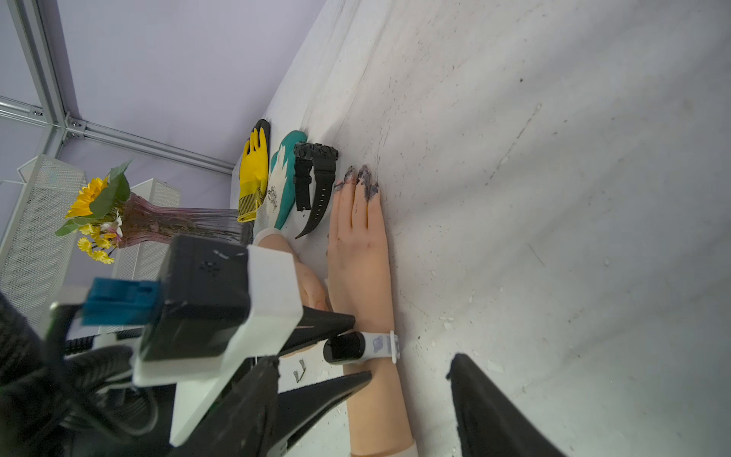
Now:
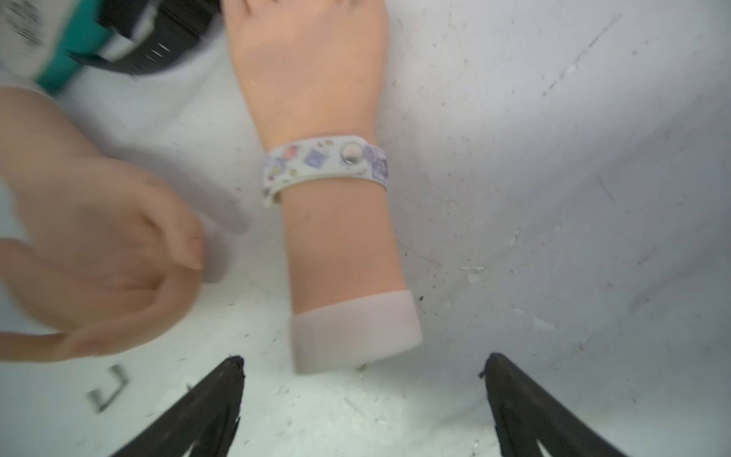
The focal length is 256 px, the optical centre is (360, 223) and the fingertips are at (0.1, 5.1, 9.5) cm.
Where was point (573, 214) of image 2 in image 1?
[512, 277]
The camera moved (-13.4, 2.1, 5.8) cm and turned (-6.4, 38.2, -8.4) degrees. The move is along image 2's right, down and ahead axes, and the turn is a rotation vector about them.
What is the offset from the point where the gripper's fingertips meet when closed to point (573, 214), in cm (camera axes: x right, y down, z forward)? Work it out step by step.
Same point in image 1: (512, 277)
Lens distortion: small
With the camera's turn undone = (512, 277) rotated by (6.4, -38.2, 8.4) degrees = (320, 249)
Parallax in x = 320 - 573 = -253 px
Pixels from centre = 320 - 360 = -40 px
Depth = (focal length × move right - pixels from centre × move ahead) / parallax = (256 × (-13.4) - (-40) × 5.8) / (-253) = (-3430.4 - (-232)) / (-253) = -3198.4 / (-253) = 12.6 cm
Right of the camera = (x - centre x) × depth / focal length = (573 - 360) × 12.6 / 256 = 10.5 cm
Down from the camera = (y - centre y) × depth / focal length = (214 - 223) × 12.6 / 256 = -0.4 cm
From the fingertips = (right, down, depth) - fingertips = (10.5, -0.4, 12.6) - (0.1, 5.1, 9.5) = (10.4, -5.5, 3.1) cm
Is that point where the fingertips would close? no
